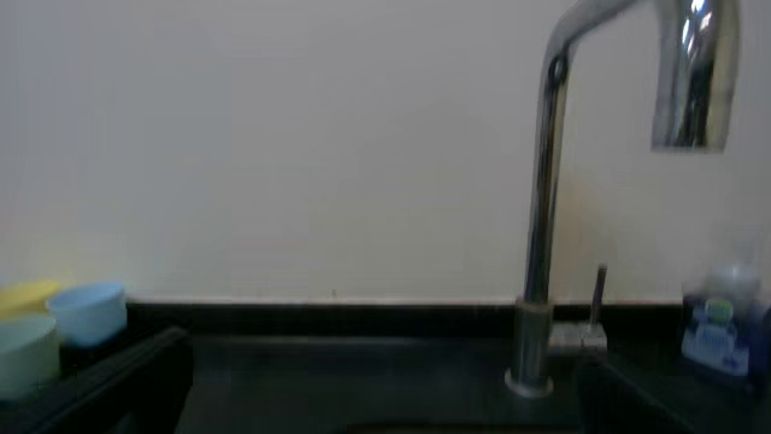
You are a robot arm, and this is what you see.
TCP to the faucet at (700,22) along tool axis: 13.5 centimeters
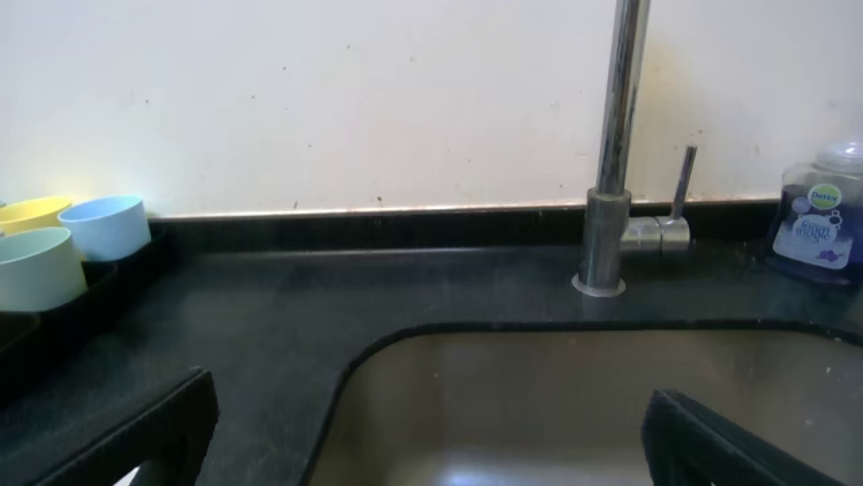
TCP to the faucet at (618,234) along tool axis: 27.6 centimeters
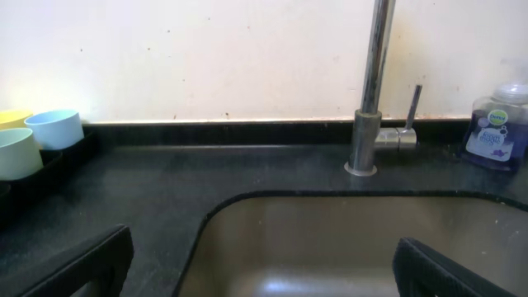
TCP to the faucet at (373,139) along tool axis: 28.0 centimeters
